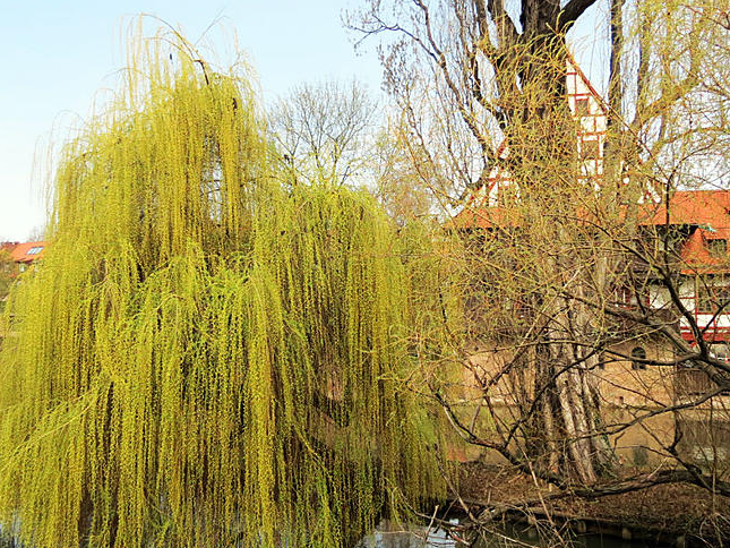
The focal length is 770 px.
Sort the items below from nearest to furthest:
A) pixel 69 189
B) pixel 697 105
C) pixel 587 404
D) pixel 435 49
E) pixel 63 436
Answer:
pixel 697 105 → pixel 63 436 → pixel 69 189 → pixel 587 404 → pixel 435 49

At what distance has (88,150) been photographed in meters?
7.25

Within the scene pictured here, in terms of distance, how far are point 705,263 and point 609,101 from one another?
157 cm

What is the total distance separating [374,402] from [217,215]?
90.8 inches

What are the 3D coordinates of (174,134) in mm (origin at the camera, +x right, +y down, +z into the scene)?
(-1744, -1281, 6965)

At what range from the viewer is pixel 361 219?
7299 mm

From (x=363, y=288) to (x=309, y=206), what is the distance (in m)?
0.93

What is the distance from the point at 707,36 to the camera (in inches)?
205

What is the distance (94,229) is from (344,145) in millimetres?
2752

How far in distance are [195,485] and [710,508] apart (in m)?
5.08

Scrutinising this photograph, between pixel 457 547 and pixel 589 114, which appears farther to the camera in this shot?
pixel 457 547

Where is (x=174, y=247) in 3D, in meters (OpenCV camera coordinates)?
(-1.69, -0.24, 6.75)

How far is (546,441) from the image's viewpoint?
29.1 feet

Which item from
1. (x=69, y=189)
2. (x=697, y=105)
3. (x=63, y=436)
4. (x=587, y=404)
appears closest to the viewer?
(x=697, y=105)

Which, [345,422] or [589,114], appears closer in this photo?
[589,114]

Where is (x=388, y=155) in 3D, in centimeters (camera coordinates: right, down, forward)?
(23, -115, 746)

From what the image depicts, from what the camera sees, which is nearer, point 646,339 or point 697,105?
point 697,105

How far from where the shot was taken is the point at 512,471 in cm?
1037

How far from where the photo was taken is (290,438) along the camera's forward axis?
673cm

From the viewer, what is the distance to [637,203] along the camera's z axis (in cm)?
539

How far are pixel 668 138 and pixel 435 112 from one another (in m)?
2.69

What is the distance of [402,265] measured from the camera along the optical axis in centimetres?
763

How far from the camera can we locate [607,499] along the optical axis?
9647mm
